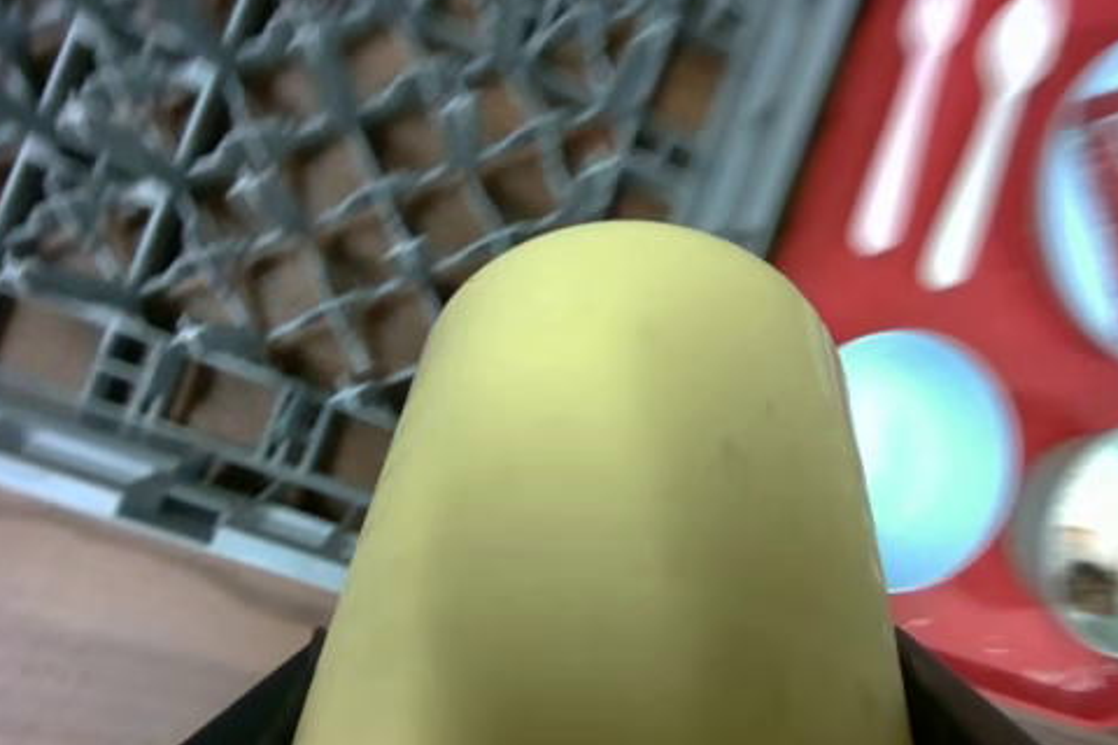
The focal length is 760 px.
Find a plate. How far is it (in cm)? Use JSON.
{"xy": [930, 403], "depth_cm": 36.6}
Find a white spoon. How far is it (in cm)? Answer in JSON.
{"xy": [1019, 47], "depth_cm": 38.2}
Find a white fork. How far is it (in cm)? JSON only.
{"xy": [935, 15], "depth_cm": 37.5}
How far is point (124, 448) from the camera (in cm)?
26.4
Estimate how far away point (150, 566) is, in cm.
32.3
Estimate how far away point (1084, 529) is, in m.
0.40
